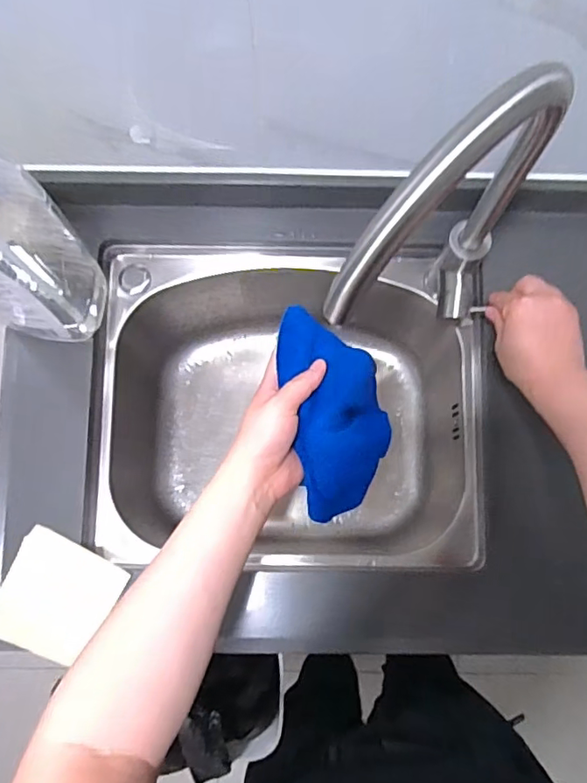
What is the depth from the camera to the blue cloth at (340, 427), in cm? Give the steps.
Opposite edges: (296, 305), (344, 514)
True size across the line of sight ≈ 19.4 cm
Apparent size = sqrt((344 - 296)^2 + (514 - 305)^2) = 214 px
Focal length ≈ 550 px
Depth = focal length * true size / apparent size = 550 * 19.4 / 214 = 49.9 cm
